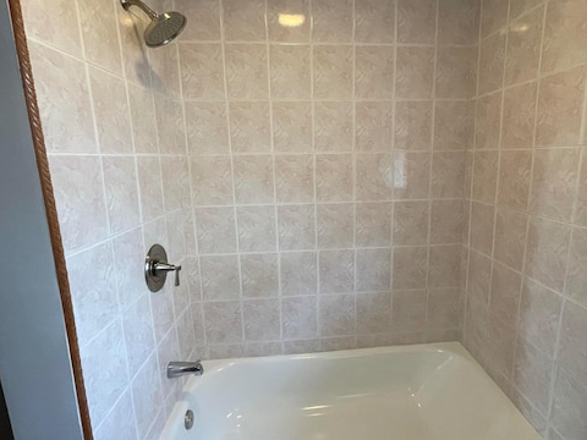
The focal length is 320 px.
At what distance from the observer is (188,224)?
149 cm

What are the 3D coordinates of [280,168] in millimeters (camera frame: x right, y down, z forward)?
(-45, -233, 1432)

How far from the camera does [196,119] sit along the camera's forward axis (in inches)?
55.2

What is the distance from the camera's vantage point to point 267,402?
5.33ft

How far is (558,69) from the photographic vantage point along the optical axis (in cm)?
85

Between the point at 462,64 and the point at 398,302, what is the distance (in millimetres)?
1152

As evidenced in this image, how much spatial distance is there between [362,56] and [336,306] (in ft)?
3.78

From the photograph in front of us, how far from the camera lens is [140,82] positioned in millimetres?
1118

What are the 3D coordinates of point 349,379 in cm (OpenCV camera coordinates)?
(29, 81, 161)

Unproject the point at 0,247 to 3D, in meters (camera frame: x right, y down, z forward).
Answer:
(-0.57, 0.05, 0.71)

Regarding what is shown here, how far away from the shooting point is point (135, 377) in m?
1.03

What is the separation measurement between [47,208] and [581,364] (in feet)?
4.52

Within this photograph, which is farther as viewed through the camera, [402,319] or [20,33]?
[402,319]

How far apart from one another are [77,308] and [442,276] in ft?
4.71

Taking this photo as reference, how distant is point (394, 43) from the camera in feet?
4.33

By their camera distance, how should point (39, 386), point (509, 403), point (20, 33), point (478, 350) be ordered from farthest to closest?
point (478, 350), point (509, 403), point (39, 386), point (20, 33)

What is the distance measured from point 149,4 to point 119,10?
0.88 ft

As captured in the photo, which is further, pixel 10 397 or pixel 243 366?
pixel 243 366

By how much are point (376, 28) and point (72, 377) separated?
153 cm

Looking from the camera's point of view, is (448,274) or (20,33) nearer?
(20,33)

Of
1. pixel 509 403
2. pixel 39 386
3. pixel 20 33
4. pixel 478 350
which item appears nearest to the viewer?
pixel 20 33

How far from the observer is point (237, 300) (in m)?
1.56

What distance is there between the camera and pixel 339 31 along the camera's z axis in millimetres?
1317
